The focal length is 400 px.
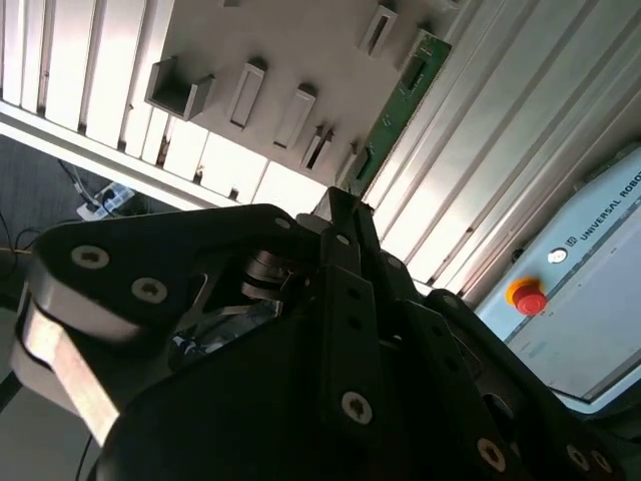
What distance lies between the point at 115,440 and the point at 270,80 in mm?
334

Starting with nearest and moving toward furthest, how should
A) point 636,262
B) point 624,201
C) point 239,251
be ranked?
1. point 239,251
2. point 624,201
3. point 636,262

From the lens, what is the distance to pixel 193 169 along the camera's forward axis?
400 millimetres

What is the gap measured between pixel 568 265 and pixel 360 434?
39.9cm

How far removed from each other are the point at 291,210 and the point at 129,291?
34.7 centimetres

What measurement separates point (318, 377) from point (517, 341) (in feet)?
1.441

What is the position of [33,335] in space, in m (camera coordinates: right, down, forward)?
(-0.056, 0.019, 0.077)

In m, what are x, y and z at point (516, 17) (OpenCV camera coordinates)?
(0.158, -0.176, 0.314)

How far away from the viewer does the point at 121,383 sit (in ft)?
0.223

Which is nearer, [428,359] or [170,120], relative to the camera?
[428,359]

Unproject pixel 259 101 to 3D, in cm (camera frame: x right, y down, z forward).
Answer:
(-5.3, -12.1, 35.3)

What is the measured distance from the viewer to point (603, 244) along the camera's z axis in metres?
0.373

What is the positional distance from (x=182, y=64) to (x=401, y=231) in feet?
0.865

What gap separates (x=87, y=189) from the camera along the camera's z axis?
1.359m

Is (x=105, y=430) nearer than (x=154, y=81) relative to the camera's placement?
Yes

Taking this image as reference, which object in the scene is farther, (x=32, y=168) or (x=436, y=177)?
(x=32, y=168)

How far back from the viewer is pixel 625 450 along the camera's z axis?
176.8 centimetres

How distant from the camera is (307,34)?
324 millimetres

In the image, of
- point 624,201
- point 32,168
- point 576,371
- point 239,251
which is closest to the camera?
point 239,251

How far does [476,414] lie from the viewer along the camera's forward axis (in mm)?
75

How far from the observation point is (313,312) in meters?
0.091

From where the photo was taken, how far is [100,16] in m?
0.334
